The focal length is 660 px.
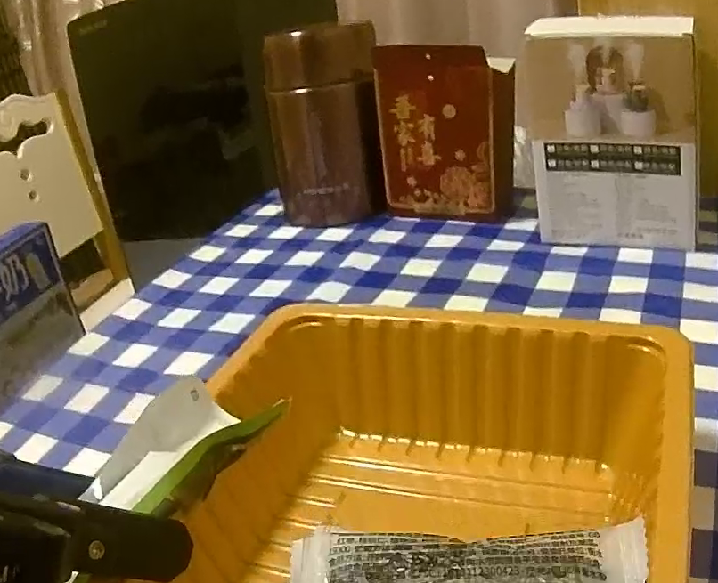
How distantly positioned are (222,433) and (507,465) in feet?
0.532

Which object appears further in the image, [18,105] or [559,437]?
[18,105]

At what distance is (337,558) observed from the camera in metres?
0.131

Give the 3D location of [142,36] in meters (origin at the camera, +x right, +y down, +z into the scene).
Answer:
(-0.309, -0.370, 0.862)

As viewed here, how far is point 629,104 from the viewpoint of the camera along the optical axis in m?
0.470

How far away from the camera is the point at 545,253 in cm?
52.5

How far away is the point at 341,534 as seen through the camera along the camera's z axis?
0.447 ft

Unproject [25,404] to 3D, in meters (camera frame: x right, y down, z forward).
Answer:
(-0.251, 0.070, 0.449)

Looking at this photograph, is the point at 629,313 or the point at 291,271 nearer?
the point at 629,313

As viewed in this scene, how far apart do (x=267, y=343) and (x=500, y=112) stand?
342mm

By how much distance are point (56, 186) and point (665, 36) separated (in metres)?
1.351

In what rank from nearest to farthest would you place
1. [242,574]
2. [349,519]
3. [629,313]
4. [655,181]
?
[242,574] → [349,519] → [629,313] → [655,181]

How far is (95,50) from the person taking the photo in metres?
0.903

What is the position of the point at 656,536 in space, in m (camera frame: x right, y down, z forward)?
(0.091, 0.073, 0.179)

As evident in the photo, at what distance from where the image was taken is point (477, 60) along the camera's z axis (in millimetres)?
538

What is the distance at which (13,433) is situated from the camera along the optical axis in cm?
41.8

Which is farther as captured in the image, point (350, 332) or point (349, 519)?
point (350, 332)

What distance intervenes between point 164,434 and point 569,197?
0.415 m

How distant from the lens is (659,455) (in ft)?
0.699

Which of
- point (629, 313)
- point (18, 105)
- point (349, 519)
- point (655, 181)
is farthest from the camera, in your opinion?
point (18, 105)

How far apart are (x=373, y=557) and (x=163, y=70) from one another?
2.885 ft

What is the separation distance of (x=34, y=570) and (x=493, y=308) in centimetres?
38.9

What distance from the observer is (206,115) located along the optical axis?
880 mm
